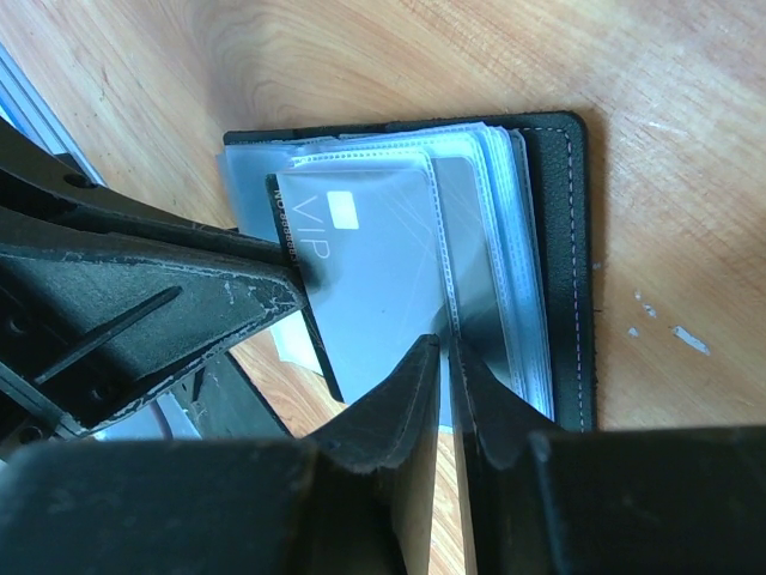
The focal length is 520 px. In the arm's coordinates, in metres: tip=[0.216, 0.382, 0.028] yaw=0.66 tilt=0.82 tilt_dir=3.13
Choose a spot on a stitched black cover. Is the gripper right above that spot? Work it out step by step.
Stitched black cover: at (553, 131)
Going straight down, the gripper lands at: (467, 325)
Offset right in the picture: about 0.031 m
Offset up in the picture: about 0.062 m
Picture right, in the arm's axes = (cos(yaw), sin(yaw)) = (cos(0.66), sin(0.66)) = (0.790, 0.613)
Picture up, in the arm's axes = (-sin(yaw), cos(yaw)) = (-0.613, 0.790)
Move = offset right * picture right + offset up * picture up = 0.031 * (0.790, 0.613) + 0.062 * (-0.613, 0.790) = (-0.014, 0.068) m
Target = tip + move = (0.216, 0.382) + (-0.014, 0.068) = (0.202, 0.450) m
Distance to move = sqrt((-0.014)^2 + 0.068^2) = 0.069 m
Lined up (within 0.02 m)? 0.069 >= 0.02, so no
